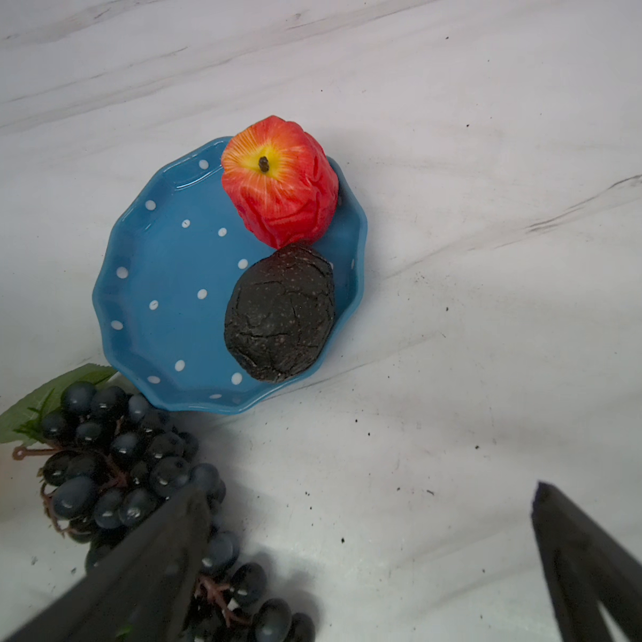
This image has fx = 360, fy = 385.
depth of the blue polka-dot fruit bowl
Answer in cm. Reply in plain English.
Approximately 27.2 cm.

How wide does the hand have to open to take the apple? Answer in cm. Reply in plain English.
About 5.9 cm across.

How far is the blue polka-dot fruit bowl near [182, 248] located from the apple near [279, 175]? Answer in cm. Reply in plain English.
Just about 11.9 cm.

